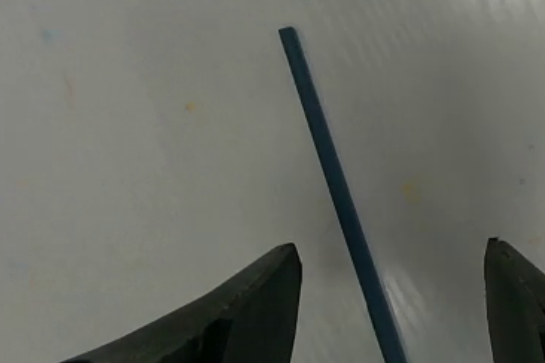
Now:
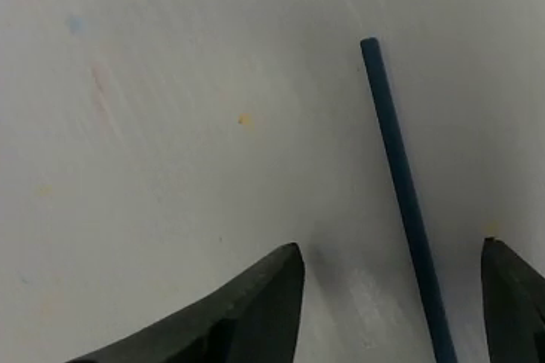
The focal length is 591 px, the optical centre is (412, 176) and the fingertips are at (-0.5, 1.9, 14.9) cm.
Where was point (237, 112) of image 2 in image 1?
[185, 100]
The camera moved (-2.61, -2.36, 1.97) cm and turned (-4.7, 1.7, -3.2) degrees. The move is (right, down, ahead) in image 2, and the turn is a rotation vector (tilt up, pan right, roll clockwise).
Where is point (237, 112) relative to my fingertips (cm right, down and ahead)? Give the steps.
Match in image 1: (185, 100)
Lens distortion: small
With the camera's turn undone = (185, 100) rotated by (4.7, -1.7, 3.2) degrees = (167, 35)
Disparity in y = 35 - 112 = -77 px
Pixels from centre = 35 - 176 = -141 px
Depth = (focal length * move down - pixels from centre * move ahead) / disparity = (591 * (-2.36) - (-141) * 1.97) / (-77) = (-1394.76 - (-277.77)) / (-77) = -1116.99 / (-77) = 14.5 cm
Right of the camera = (x - centre x) * depth / focal length = (237 - 412) * 14.5 / 591 = -4.3 cm
Down from the camera = (y - centre y) * depth / focal length = (112 - 176) * 14.5 / 591 = -1.6 cm
Offset = (right, down, depth) - fingertips = (-4.3, -1.6, 14.5) - (-0.5, 1.9, 14.9) = (-3.8, -3.5, -0.4) cm
Between the fingers? no
